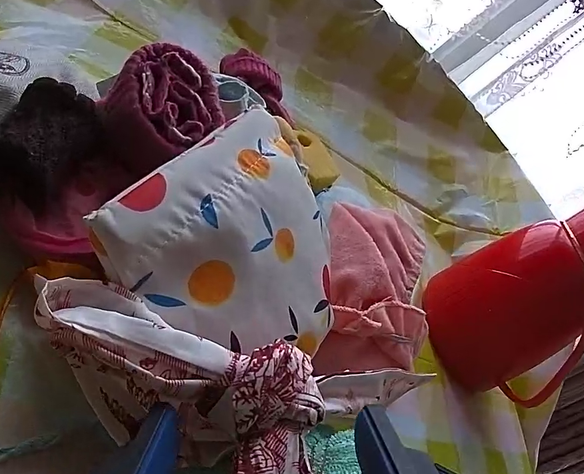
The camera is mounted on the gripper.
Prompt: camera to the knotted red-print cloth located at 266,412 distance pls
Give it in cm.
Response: 11.6

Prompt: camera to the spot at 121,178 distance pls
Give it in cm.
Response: 17.3

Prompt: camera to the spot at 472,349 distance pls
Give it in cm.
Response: 34.0

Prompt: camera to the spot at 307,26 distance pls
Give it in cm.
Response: 50.3

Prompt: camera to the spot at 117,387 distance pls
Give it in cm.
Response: 11.6

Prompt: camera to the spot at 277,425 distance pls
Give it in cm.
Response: 12.0

